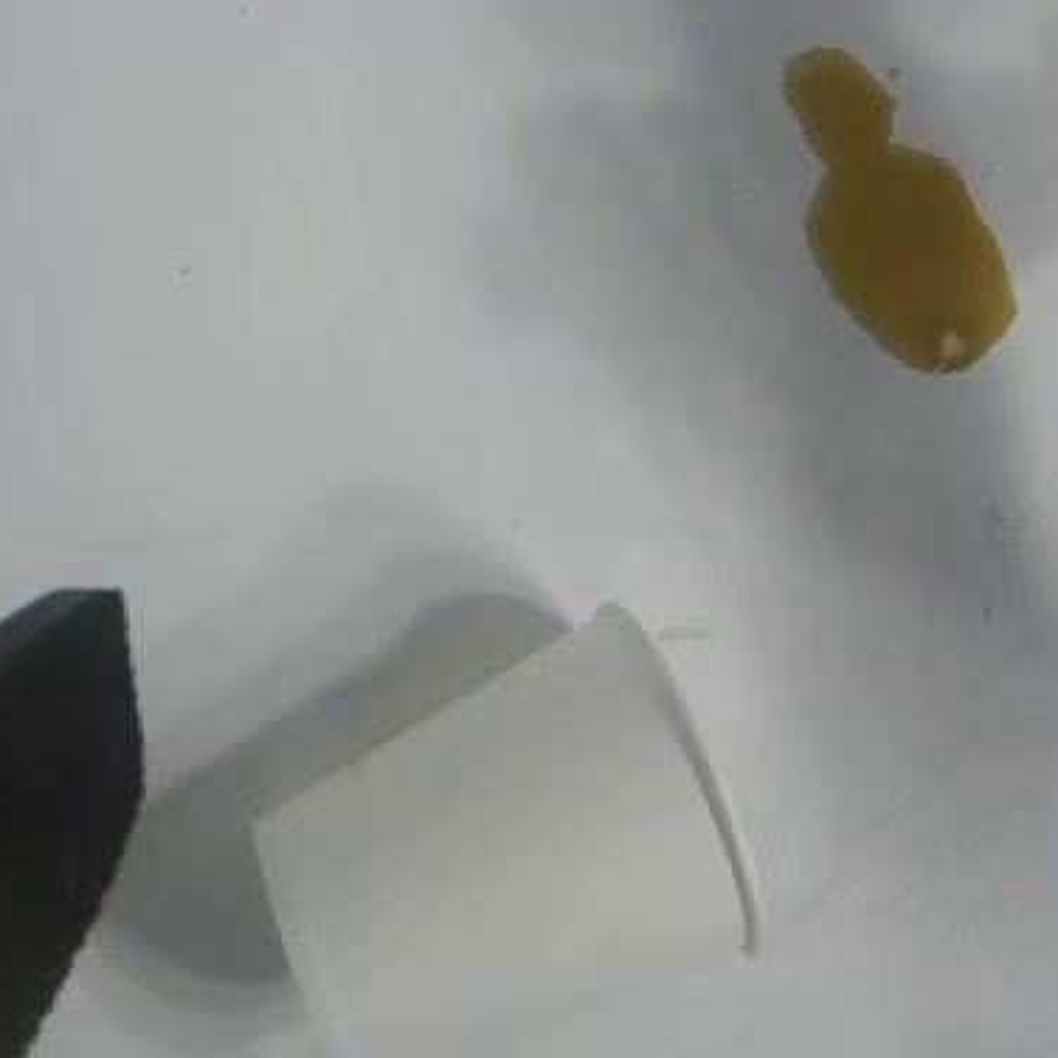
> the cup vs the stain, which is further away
the stain
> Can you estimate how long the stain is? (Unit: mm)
about 91 mm
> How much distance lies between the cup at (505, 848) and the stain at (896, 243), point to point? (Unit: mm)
about 182 mm
